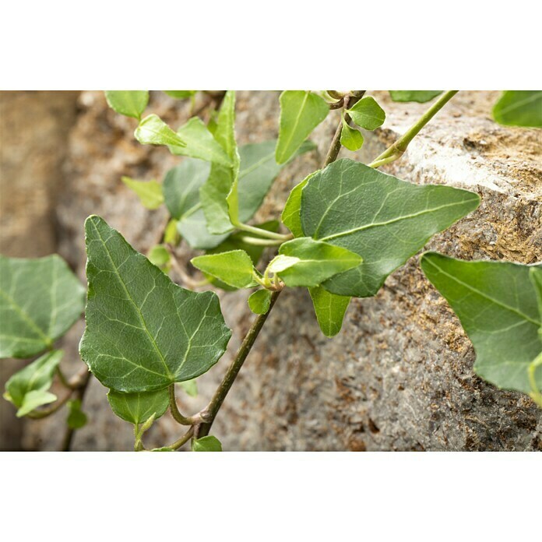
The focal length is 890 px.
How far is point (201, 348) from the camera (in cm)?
27.5
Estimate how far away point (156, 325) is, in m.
0.27
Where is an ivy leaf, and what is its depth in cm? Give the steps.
Pixel: (375, 219)
Edges: (302, 226), (478, 204)
Size in pixels = √((478 - 302)² + (226 - 204)²) = 177 px
Real size ≈ 5.0 cm
Distance from the camera = focal length · real size / size in pixels = 890 · 5.0 / 177 = 25.1 cm
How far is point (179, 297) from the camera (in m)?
0.27
